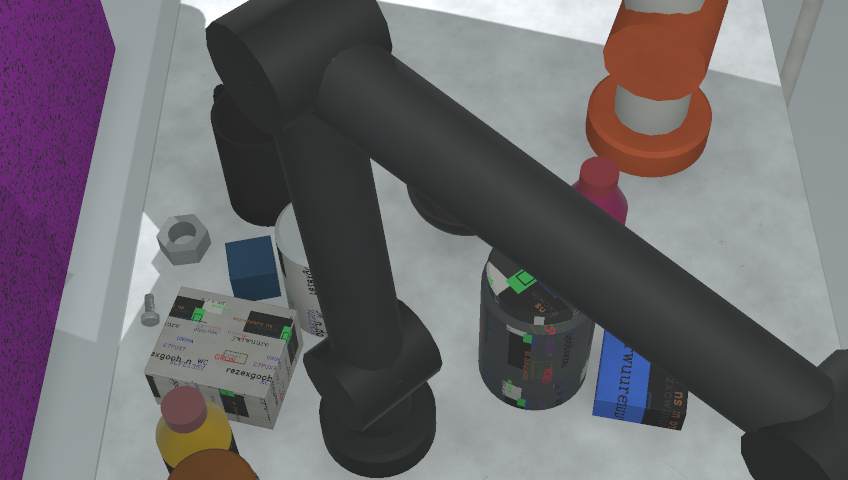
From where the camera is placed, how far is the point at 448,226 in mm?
1023

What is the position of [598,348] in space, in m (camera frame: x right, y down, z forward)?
(0.143, 0.089, 0.995)

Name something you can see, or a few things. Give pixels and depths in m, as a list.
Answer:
- cube (253, 268): 1.001 m
- bottle (191, 426): 0.826 m

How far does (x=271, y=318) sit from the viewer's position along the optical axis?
0.954 m

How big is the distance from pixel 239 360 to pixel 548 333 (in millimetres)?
242

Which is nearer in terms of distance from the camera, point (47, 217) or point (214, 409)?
point (214, 409)

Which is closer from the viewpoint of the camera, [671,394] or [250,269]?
[671,394]

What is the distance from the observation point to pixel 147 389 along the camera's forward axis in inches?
38.57

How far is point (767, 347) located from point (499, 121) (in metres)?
0.537

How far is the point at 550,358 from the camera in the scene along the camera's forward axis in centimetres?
89.1

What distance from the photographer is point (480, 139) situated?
0.637 meters

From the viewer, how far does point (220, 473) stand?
81.0 centimetres

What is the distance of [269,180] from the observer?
1022mm

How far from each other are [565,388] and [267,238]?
0.279m

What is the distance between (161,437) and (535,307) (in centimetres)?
27.7

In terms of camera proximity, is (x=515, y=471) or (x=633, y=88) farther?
(x=633, y=88)

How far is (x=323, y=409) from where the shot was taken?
927 mm

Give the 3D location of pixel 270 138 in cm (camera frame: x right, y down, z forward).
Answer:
(-13.8, -9.1, 109.0)
